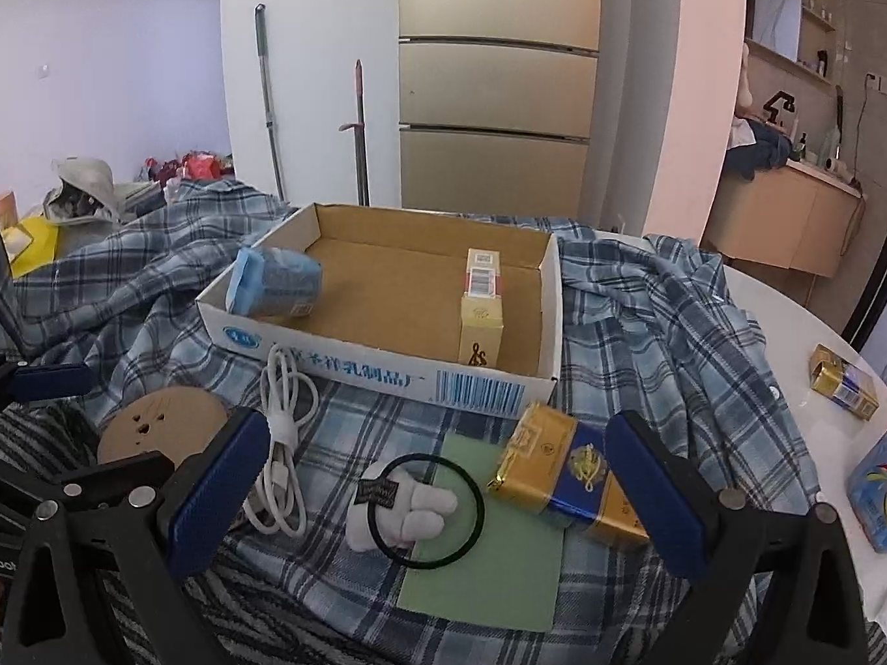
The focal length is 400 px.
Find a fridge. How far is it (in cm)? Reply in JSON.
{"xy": [509, 64], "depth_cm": 89.5}
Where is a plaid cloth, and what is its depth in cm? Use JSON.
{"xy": [657, 338], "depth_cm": 27.6}
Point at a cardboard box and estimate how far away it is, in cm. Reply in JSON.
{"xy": [480, 303], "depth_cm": 22.9}
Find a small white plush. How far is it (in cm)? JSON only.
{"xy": [415, 517], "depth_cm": 15.1}
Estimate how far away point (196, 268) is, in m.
0.331
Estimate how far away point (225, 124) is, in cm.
300.8
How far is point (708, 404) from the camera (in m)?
0.213
